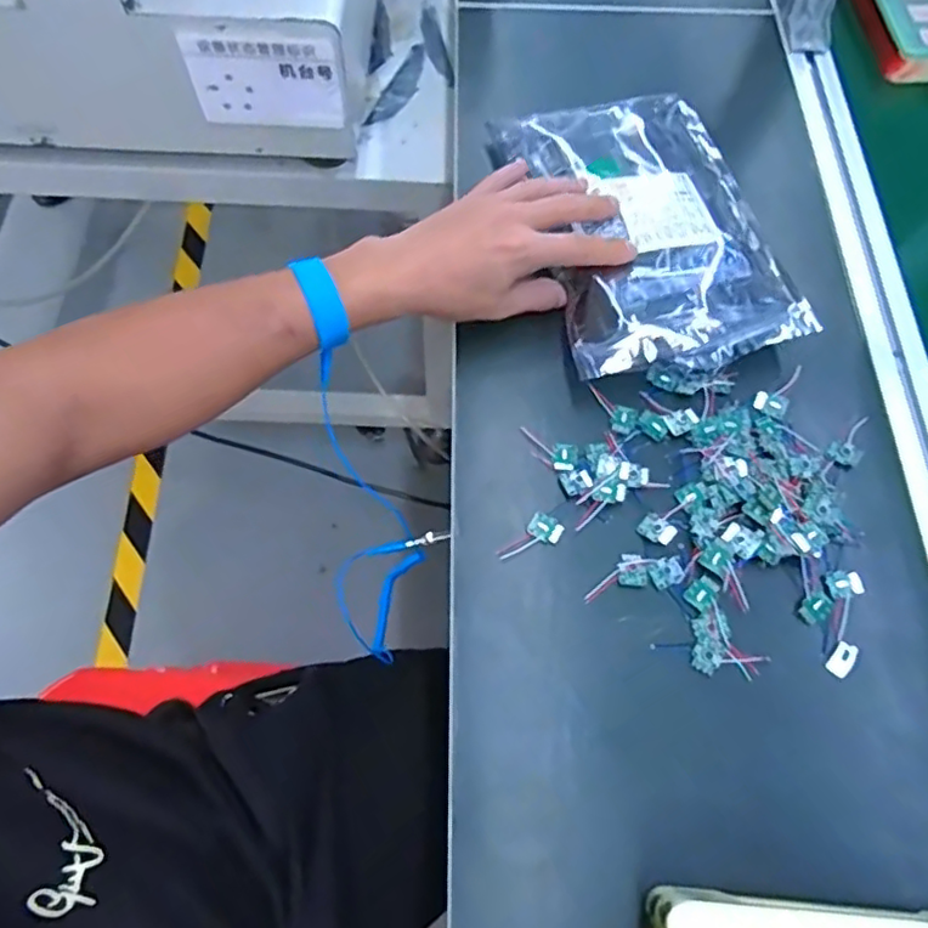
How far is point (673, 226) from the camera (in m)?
0.49
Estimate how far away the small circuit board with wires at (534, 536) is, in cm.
42.9
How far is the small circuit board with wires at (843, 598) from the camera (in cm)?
41.1
